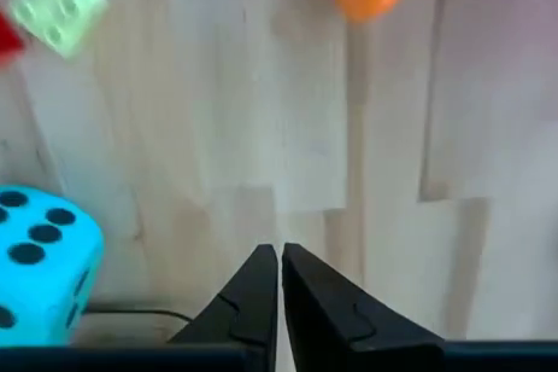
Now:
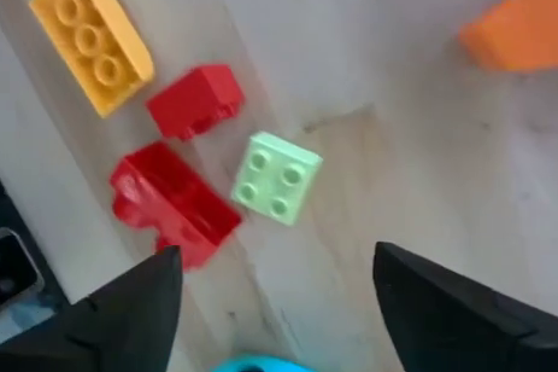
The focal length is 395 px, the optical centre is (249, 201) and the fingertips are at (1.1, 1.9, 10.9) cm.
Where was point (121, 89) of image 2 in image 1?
out of view
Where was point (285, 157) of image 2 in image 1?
out of view
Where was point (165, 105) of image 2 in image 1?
out of view
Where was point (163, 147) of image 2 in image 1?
out of view
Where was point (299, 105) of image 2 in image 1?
out of view
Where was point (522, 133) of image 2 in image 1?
[266, 32]
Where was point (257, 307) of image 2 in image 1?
[33, 144]
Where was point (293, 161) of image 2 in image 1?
out of view
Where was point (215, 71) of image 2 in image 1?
out of view
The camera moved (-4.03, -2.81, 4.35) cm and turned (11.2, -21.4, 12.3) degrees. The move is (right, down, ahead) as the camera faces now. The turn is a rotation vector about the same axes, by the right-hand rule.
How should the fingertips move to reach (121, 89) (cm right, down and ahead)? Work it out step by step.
Match in image 1: out of view, so can't triangulate
Depth by eye ≈ 18.5 cm
Right of the camera = (x − centre x) × depth / focal length = (121 − 249) × 18.5 / 395 = -6.0 cm
Down from the camera = (y − centre y) × depth / focal length = (89 − 201) × 18.5 / 395 = -5.2 cm
From the fingertips = (right, down, depth) − fingertips = (-6.0, -5.2, 18.5) − (1.1, 1.9, 10.9) = (-7.1, -7.1, 7.6) cm
Is that point where the fingertips would close? no
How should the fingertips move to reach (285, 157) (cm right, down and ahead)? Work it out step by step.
Match in image 1: out of view, so can't triangulate
Depth by eye ≈ 17.4 cm
Right of the camera = (x − centre x) × depth / focal length = (285 − 249) × 17.4 / 395 = 1.6 cm
Down from the camera = (y − centre y) × depth / focal length = (157 − 201) × 17.4 / 395 = -1.9 cm
From the fingertips = (right, down, depth) − fingertips = (1.6, -1.9, 17.4) − (1.1, 1.9, 10.9) = (0.5, -3.8, 6.5) cm
Is that point where the fingertips would close? no
